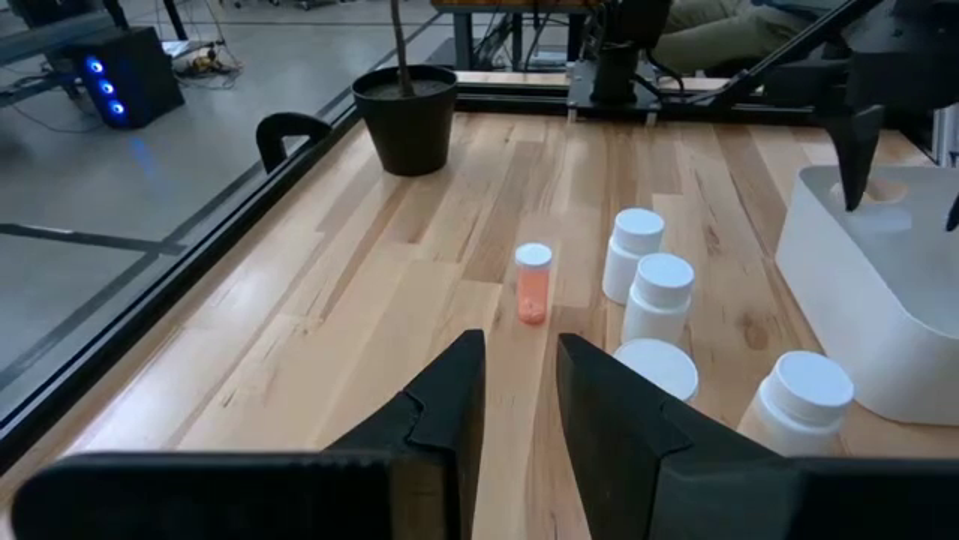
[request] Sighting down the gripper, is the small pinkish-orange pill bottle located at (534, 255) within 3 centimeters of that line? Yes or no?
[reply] No
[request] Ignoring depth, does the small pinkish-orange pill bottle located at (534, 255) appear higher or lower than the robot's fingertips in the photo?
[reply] Higher
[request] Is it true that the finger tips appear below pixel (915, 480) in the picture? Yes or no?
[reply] No
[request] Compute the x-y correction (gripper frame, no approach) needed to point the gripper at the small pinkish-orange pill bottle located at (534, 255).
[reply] 2.5 centimeters right and 5.1 centimeters down
